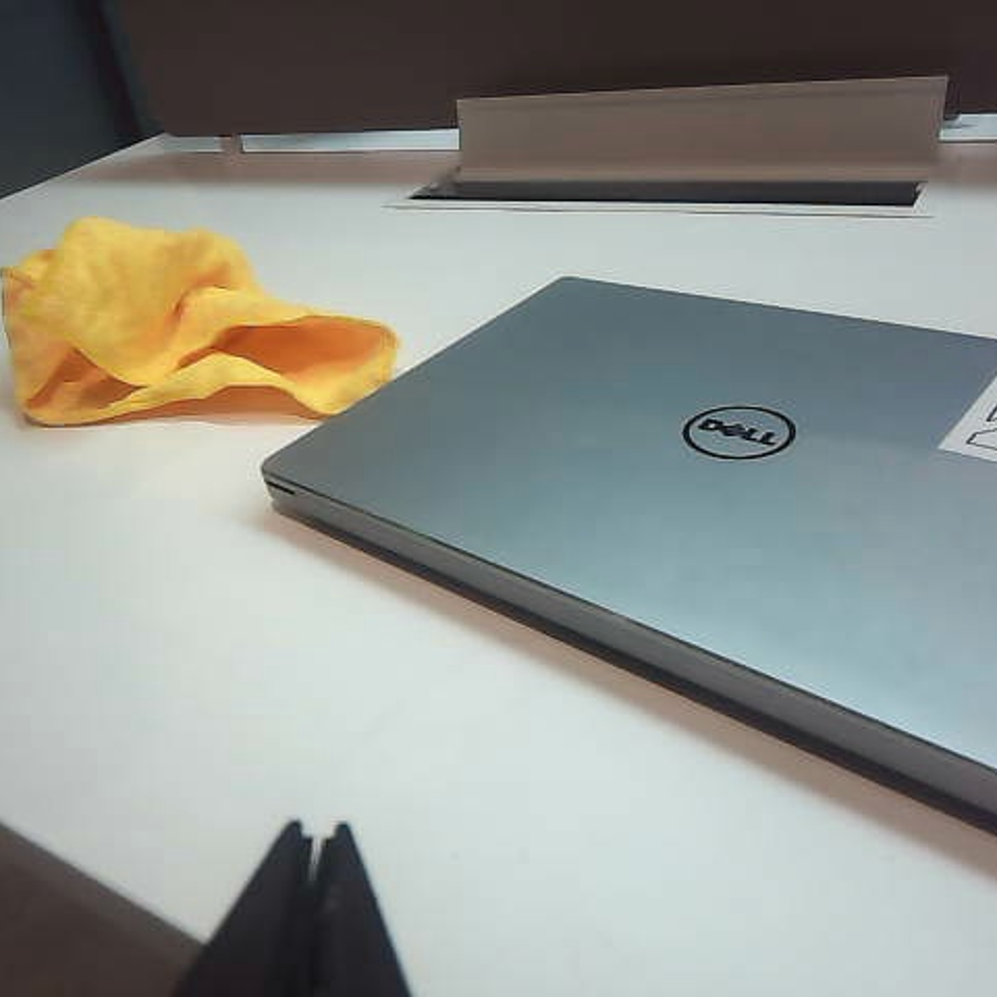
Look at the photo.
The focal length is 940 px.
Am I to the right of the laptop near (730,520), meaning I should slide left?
no
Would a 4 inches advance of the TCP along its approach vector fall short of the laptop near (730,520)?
yes
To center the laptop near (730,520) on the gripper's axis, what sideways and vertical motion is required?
right: 4.4 inches, then down: 3.6 inches
